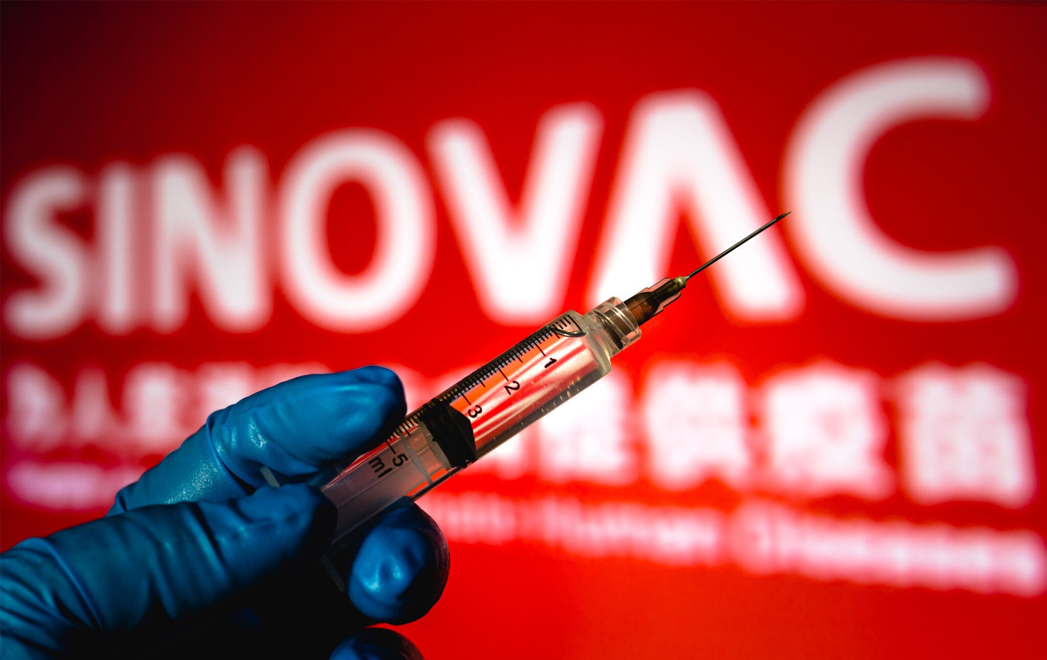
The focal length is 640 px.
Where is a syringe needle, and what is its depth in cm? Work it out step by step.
Location: (675, 284)
Endpoints: (629, 312), (791, 211)
Size in pixels = √((791 - 629)² + (312 - 211)²) = 191 px
Real size ≈ 3.8 cm
Depth = focal length · real size / size in pixels = 640 · 3.8 / 191 = 12.7 cm
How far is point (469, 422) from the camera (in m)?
0.131
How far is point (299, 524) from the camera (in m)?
0.112
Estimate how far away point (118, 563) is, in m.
0.107
